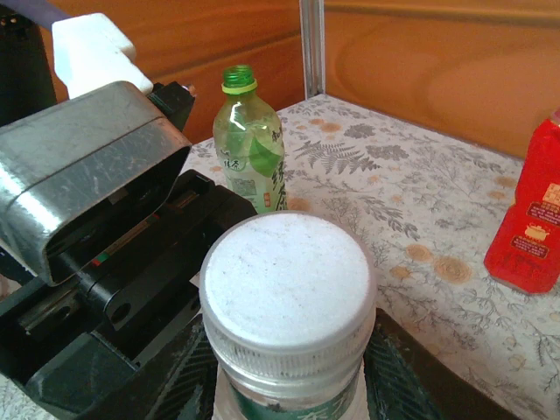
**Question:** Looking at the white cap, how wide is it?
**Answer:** 3.5 cm.

